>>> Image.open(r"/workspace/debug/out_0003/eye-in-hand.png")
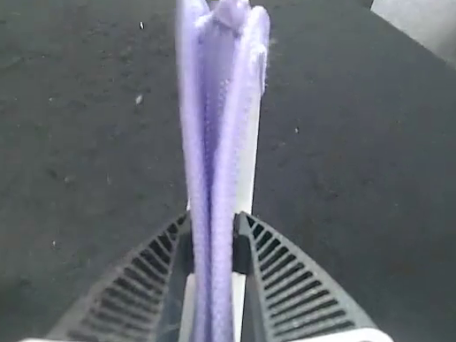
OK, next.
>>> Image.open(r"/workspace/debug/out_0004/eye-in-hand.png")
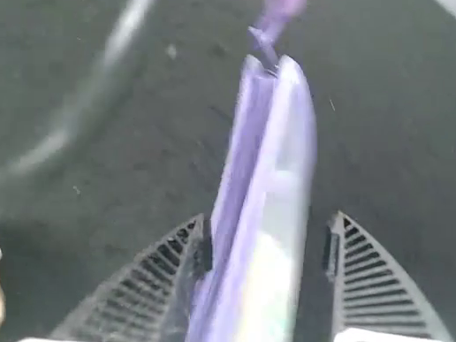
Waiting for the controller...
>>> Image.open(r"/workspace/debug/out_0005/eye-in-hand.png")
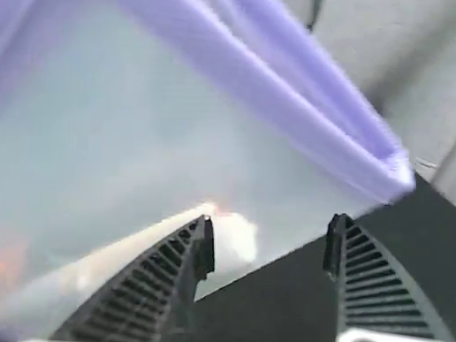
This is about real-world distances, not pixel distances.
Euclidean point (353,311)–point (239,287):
23.9 centimeters
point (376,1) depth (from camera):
57.8 centimeters
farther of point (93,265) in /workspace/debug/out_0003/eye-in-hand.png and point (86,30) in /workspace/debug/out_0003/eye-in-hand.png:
point (86,30) in /workspace/debug/out_0003/eye-in-hand.png
